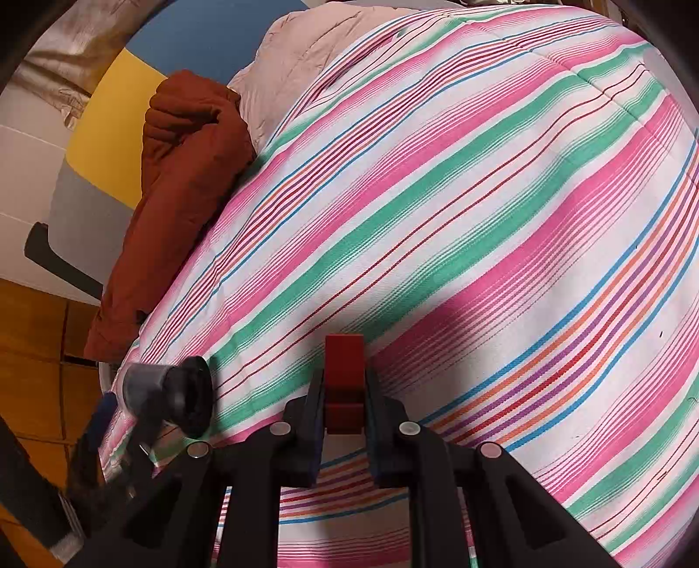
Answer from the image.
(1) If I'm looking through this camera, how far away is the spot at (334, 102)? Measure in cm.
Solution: The camera is 18.2 centimeters from the spot at (334, 102).
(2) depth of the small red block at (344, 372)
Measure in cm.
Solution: Maybe 10.8 centimeters.
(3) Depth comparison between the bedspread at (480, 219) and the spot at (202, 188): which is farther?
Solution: My answer is the spot at (202, 188).
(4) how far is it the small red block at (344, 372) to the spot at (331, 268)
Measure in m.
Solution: Just about 0.063 meters.
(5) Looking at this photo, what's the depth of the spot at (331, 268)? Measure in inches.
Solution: The spot at (331, 268) sits about 5.9 inches away.
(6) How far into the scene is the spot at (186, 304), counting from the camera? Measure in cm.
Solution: I'd say 22.7 centimeters.
